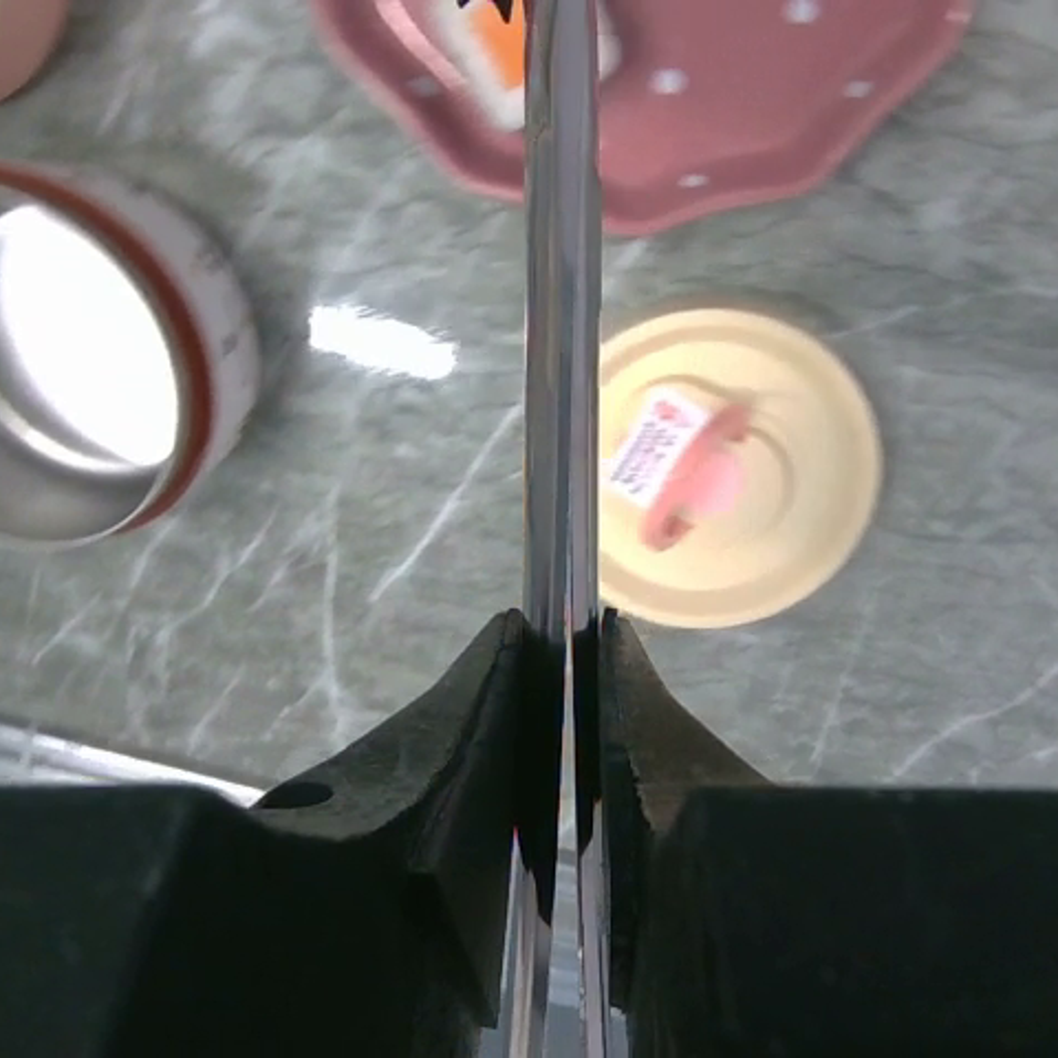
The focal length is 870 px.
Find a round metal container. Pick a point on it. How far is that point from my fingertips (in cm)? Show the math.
Where the fingertips would meet: pixel (560, 632), depth: about 14.9 cm
Round metal container: pixel (62, 340), depth: about 29.9 cm
Ahead = object depth - fingertip depth = 29.9 - 14.9 = 15.0 cm
Right of the fingertips: about -17.9 cm
Down from the fingertips: about -8.2 cm
Distance = sqrt(ahead^2 + right^2 + down^2) = sqrt(15.0^2 + (-17.9)^2 + (-8.2)^2) = 24.8 cm
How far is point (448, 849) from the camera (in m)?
0.07
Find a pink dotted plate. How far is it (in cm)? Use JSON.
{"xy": [735, 104], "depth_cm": 25.4}
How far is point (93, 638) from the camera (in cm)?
35.7
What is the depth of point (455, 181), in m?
0.28
